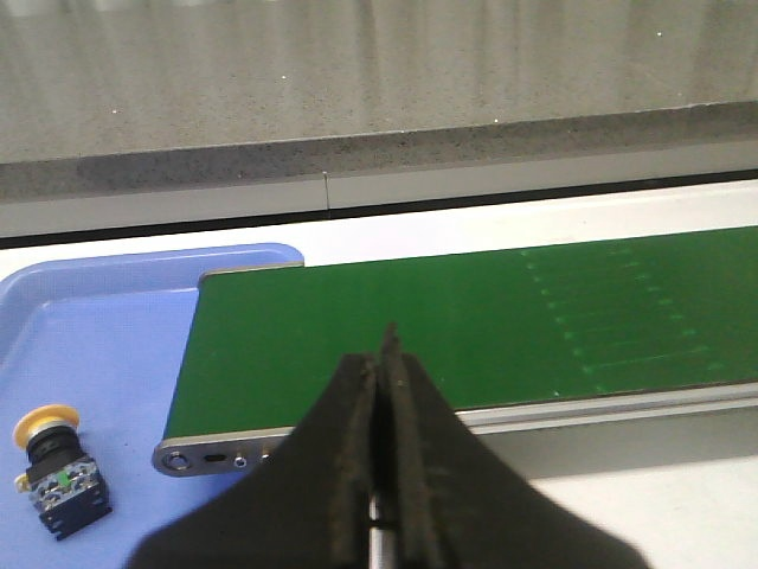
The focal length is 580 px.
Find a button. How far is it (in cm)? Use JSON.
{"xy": [52, 466], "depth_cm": 34.9}
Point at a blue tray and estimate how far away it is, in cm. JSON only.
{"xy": [119, 343], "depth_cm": 47.5}
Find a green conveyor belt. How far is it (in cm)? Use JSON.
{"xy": [474, 331], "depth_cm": 37.5}
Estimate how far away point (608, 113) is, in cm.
58.4
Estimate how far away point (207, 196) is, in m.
0.60
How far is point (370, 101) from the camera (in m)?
0.64
